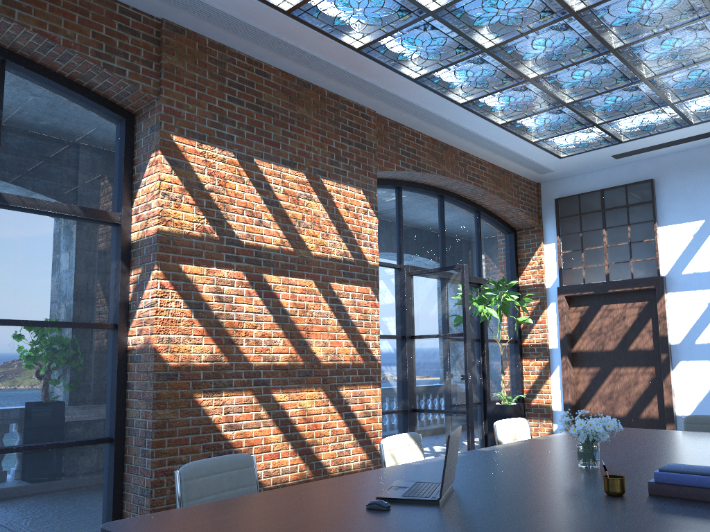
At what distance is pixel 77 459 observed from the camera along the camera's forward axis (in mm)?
4343

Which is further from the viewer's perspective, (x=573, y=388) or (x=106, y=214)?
(x=573, y=388)

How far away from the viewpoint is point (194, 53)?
4.81 m

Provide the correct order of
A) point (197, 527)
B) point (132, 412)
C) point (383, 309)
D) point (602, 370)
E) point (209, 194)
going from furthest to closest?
point (602, 370), point (383, 309), point (209, 194), point (132, 412), point (197, 527)

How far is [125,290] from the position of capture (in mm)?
4633

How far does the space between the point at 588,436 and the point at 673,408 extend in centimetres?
495

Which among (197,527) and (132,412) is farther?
(132,412)

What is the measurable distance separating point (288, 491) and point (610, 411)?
21.4ft

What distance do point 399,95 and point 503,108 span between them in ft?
3.86

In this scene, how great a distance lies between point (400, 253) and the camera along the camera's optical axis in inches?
283

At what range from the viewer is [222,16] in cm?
461

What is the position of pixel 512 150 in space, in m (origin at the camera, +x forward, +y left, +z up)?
(7.60, -1.94, 1.73)

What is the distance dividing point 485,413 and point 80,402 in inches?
210

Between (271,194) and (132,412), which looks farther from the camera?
(271,194)

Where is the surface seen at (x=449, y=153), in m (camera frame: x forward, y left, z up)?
(7.38, -1.14, 1.65)

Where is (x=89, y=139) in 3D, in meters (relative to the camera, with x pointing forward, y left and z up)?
(4.63, 2.00, 1.14)

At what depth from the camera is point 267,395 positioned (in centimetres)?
501

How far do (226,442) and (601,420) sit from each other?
2731 mm

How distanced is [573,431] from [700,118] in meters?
5.08

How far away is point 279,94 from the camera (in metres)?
5.42

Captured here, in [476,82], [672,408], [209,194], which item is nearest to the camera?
[209,194]

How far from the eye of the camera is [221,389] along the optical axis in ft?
15.4

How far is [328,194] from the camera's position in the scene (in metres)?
5.76
